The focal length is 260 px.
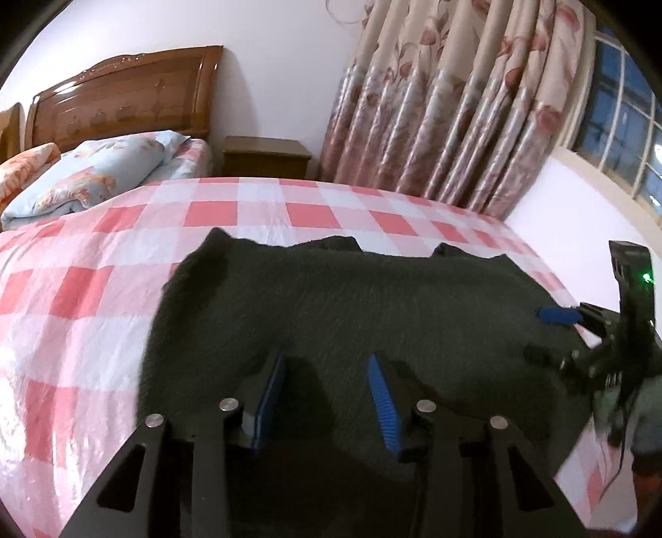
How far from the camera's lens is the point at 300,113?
4.295 feet

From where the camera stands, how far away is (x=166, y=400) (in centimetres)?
9.4

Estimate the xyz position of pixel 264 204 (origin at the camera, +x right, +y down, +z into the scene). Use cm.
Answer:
(-7.2, -9.9, 28.0)

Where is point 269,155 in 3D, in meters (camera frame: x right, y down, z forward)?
(-0.289, -0.691, 1.165)

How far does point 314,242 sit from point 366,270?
59mm

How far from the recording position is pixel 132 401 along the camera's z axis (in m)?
0.101

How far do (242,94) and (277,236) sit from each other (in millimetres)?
1482

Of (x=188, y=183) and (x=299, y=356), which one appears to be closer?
(x=299, y=356)

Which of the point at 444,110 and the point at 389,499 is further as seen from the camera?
the point at 444,110

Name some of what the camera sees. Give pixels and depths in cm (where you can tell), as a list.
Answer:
- wooden headboard [124,99]
- pink-and-white checked bed sheet [83,290]
- folded floral quilt [95,170]
- dark green knit garment [331,298]: 16.1 cm
- window [621,104]
- floral curtain [455,104]: 55.7 cm

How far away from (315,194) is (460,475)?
33.7 cm

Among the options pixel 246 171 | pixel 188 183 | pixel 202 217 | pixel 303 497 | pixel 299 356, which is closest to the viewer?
pixel 303 497

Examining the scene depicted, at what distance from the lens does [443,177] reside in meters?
0.640

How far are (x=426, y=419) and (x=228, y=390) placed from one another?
8.4 cm

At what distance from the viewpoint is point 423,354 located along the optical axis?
145 millimetres

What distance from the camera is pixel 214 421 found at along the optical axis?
0.209 ft

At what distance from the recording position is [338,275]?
0.177 metres

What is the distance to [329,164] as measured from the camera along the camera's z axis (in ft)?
4.440
